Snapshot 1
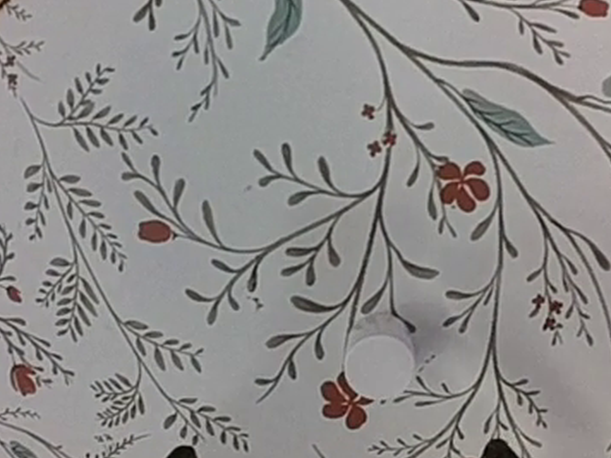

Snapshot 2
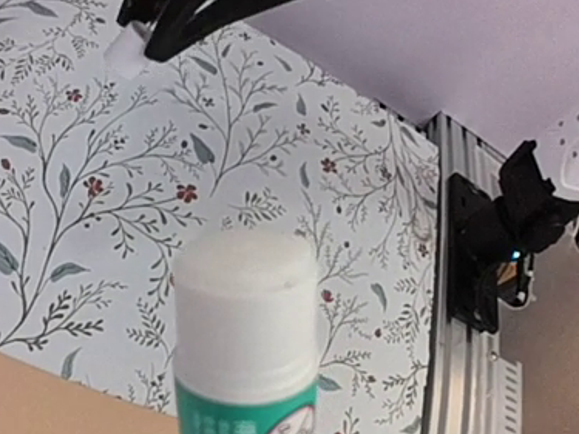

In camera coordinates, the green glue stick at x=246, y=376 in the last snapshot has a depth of 6 cm.
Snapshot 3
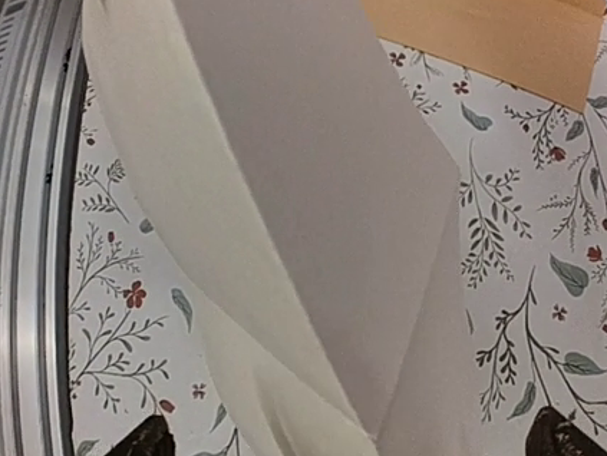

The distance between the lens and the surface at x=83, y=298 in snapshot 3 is 33 cm.
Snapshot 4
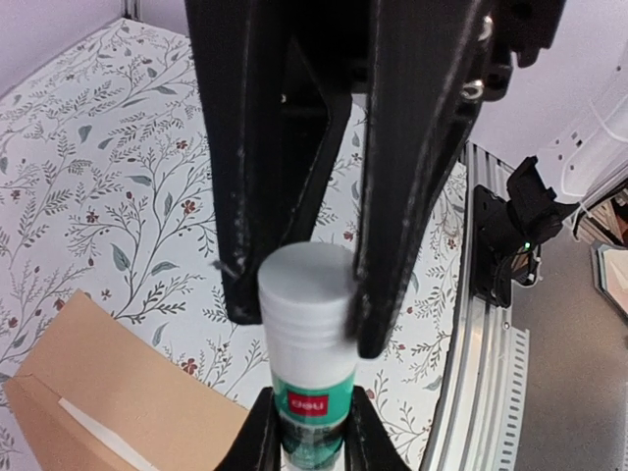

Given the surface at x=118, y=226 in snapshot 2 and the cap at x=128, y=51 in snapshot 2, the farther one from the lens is the surface at x=118, y=226 in snapshot 2.
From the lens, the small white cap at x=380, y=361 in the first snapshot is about 16 cm away.
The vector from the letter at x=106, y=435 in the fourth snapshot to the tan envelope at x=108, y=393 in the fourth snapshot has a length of 4 cm.
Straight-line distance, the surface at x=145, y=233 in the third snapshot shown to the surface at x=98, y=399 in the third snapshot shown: 12 cm.
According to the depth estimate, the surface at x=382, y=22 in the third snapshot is 37 cm from the camera.
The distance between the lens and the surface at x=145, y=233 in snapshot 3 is 34 cm.
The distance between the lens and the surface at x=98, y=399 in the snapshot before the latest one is 31 cm.
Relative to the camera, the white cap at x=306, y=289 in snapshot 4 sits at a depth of 5 cm.
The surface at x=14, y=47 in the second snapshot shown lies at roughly 39 cm from the camera.
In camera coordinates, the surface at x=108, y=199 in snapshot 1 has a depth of 18 cm.
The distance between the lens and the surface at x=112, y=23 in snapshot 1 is 17 cm.
